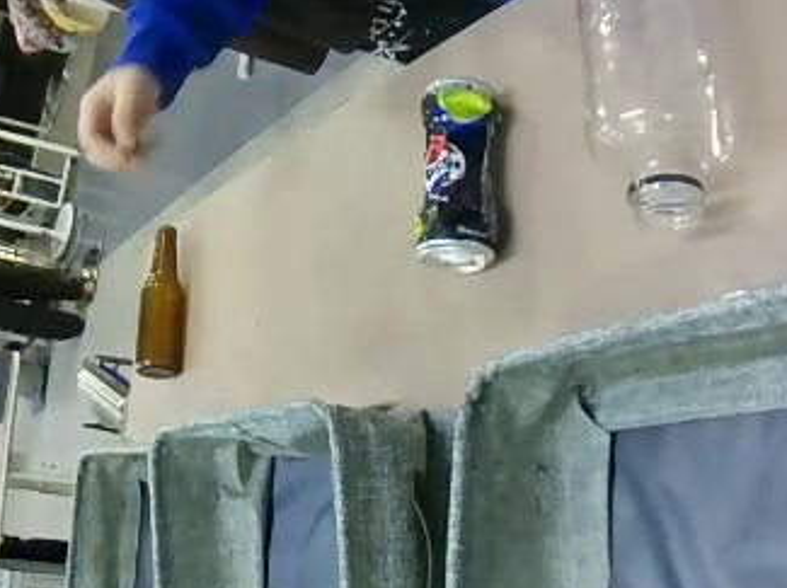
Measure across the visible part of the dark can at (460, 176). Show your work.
Actual size ~ 4.6 cm
Edges: (425, 175), (493, 177)
Size in pixels = sqrt((493 - 425)**2 + (177 - 175)**2) = 68 px
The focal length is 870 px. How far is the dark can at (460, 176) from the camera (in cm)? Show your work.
Distance = focal length * actual size / size in pixels = 870 * 4.6 / 68 = 58.9 cm
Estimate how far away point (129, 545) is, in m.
1.07
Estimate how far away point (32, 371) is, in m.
4.91
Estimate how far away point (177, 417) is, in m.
1.03
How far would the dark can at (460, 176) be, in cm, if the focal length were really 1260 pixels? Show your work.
Distance = focal length * actual size / size in pixels = 1260 * 4.6 / 68 = 85.2 cm
